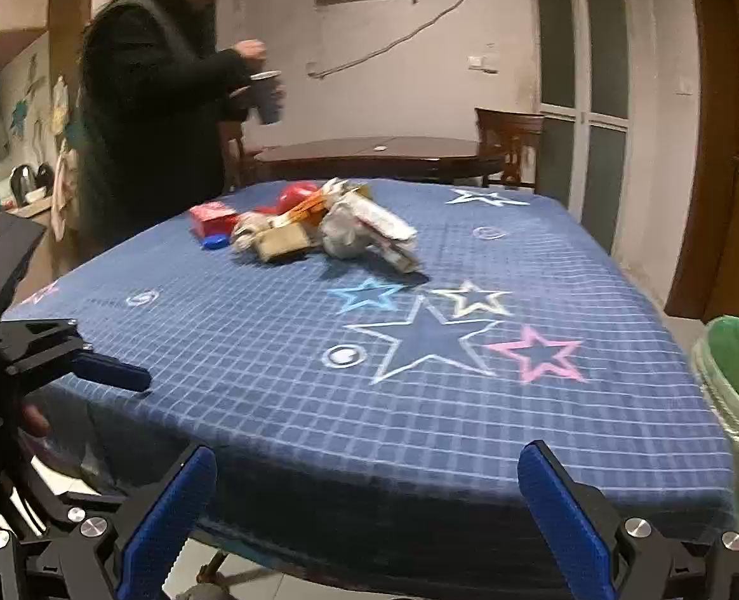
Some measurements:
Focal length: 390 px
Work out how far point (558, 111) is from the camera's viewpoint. 2.045 m
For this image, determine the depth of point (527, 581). 0.159 m
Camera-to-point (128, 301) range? 0.364 m
